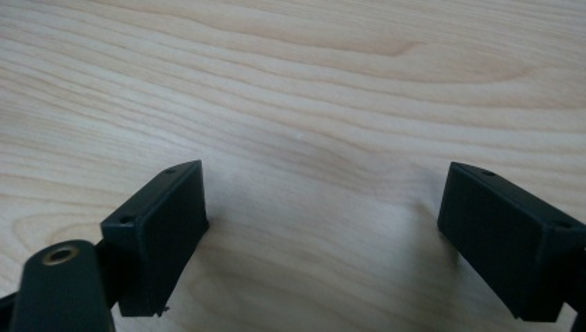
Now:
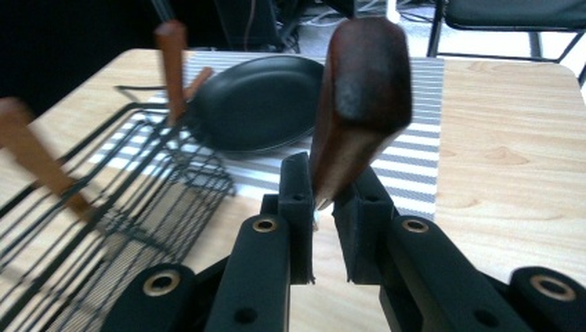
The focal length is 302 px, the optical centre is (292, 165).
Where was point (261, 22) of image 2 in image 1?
out of view
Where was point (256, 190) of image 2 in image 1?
out of view
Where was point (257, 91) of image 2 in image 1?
out of view
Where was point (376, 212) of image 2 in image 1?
on the gripper
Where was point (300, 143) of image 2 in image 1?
out of view
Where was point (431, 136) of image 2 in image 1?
out of view
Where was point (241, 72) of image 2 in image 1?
out of view
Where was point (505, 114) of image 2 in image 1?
out of view
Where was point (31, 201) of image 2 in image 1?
out of view
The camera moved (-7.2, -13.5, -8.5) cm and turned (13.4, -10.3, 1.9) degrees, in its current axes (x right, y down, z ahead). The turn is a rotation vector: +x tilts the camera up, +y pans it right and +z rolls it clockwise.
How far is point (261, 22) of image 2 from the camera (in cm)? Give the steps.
Match in image 1: out of view, so can't triangulate
Estimated depth ≈ 155.3 cm
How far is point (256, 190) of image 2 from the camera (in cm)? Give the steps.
Match in image 1: out of view, so can't triangulate
Estimated depth ≈ 34.1 cm
